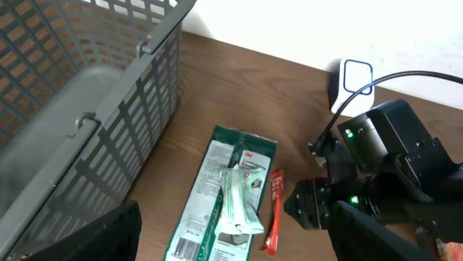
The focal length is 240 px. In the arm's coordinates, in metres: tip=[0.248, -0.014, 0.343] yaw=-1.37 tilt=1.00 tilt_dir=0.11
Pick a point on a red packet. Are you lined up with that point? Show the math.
Red packet: at (269, 247)
Going straight down, the gripper lands at: (200, 257)
Offset right in the picture ≈ 0.120 m
Offset up in the picture ≈ 0.016 m
Picture right, in the arm's axes = (cos(yaw), sin(yaw)) = (cos(-1.37), sin(-1.37)) = (0.199, -0.980)
Picture up, in the arm's axes = (-sin(yaw), cos(yaw)) = (0.980, 0.199)
Move = offset right × picture right + offset up × picture up = 0.120 × (0.199, -0.980) + 0.016 × (0.980, 0.199) = (0.040, -0.114) m
Target = tip + move = (0.248, -0.014) + (0.040, -0.114) = (0.288, -0.128) m
Distance to move = √(0.040² + (-0.114)²) = 0.121 m
Lined up (within 0.02 m)? 0.121 ≥ 0.02, so no
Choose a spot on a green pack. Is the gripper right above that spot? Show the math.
Green pack: at (236, 147)
Going straight down, the gripper lands at: (200, 257)
Offset right in the picture ≈ 0.059 m
Offset up in the picture ≈ 0.206 m
Picture right, in the arm's axes = (cos(yaw), sin(yaw)) = (cos(-1.37), sin(-1.37)) = (0.199, -0.980)
Picture up, in the arm's axes = (-sin(yaw), cos(yaw)) = (0.980, 0.199)
Move = offset right × picture right + offset up × picture up = 0.059 × (0.199, -0.980) + 0.206 × (0.980, 0.199) = (0.214, -0.017) m
Target = tip + move = (0.248, -0.014) + (0.214, -0.017) = (0.462, -0.031) m
Distance to move = √(0.214² + (-0.017)²) = 0.215 m
Lined up (within 0.02 m)? 0.215 ≥ 0.02, so no
